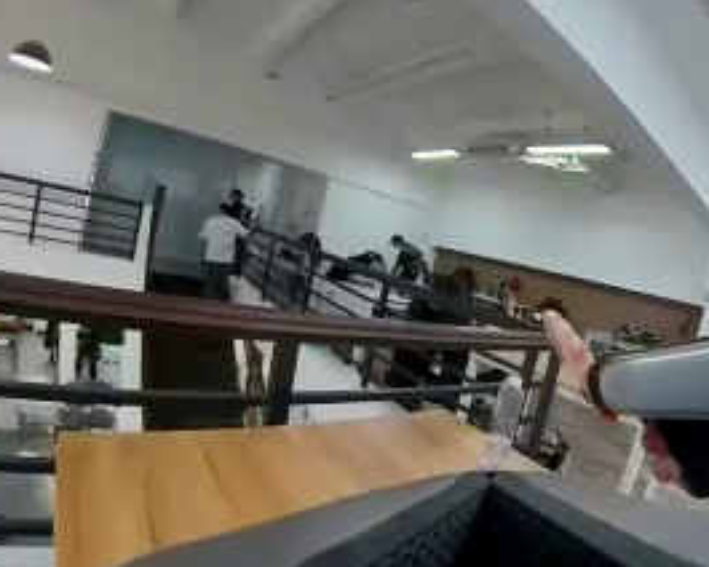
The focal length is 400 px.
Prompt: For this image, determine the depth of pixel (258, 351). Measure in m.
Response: approximately 4.79 m

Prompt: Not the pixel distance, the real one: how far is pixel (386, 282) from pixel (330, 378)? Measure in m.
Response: approximately 0.87 m

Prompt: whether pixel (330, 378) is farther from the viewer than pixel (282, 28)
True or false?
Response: false

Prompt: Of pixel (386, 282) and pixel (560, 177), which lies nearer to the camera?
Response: pixel (386, 282)

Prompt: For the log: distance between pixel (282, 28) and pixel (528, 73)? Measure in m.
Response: approximately 2.96 m

